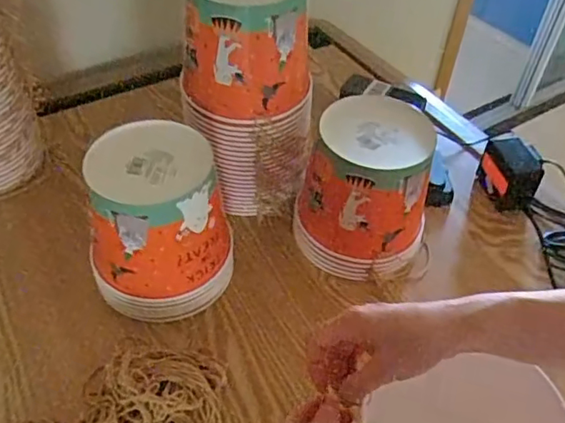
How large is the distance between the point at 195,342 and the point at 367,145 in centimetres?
28.6

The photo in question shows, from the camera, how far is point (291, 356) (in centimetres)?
62.7

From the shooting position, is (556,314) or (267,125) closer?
(556,314)

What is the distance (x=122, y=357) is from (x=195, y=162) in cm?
20.8

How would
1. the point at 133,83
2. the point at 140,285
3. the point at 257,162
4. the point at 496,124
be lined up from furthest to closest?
1. the point at 496,124
2. the point at 133,83
3. the point at 257,162
4. the point at 140,285

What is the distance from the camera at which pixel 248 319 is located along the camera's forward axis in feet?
2.126

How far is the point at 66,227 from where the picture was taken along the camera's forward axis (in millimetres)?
709

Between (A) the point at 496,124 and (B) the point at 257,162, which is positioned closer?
(B) the point at 257,162

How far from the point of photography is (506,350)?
41.7 cm

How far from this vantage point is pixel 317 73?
3.278 ft

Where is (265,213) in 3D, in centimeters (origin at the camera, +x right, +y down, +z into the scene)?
(-2.3, 0.3, 74.6)

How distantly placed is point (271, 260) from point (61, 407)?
29.0cm

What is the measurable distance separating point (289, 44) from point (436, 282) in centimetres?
33.5

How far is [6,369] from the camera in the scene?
1.939 feet

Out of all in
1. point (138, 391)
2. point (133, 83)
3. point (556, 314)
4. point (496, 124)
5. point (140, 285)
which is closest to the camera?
point (556, 314)

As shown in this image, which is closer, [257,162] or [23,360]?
[23,360]

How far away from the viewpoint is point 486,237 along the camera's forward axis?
0.748 m

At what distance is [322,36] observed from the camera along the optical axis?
1047mm

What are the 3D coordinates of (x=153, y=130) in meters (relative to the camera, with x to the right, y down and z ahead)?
(-0.139, -0.087, 0.601)

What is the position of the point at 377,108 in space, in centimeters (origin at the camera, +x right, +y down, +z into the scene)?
(10.9, -11.8, 64.2)

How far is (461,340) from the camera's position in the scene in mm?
421

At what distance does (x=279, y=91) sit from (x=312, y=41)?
45.0cm

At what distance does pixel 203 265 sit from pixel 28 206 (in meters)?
0.281
